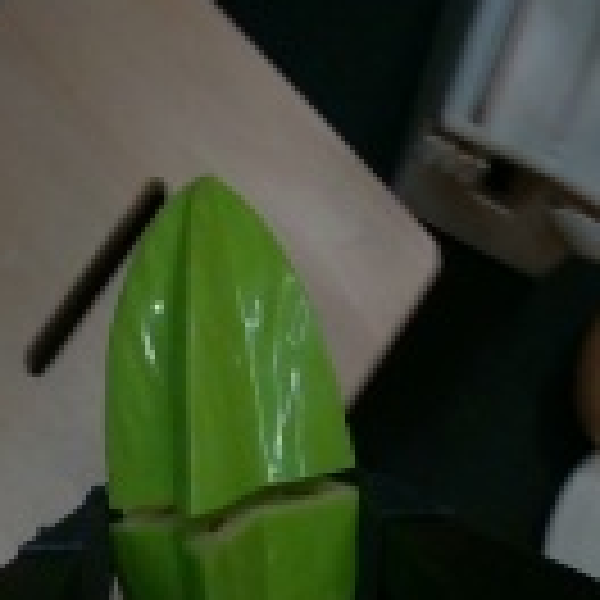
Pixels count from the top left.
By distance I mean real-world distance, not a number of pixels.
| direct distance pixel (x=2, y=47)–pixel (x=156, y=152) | 7 cm |
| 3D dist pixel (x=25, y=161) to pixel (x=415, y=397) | 20 cm |
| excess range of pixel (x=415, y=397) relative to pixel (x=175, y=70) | 10 cm |
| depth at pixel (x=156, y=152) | 26 cm |
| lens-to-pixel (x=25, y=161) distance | 25 cm |
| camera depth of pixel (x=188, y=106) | 26 cm |
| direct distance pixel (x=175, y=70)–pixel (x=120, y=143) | 3 cm |
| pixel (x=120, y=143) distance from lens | 25 cm |
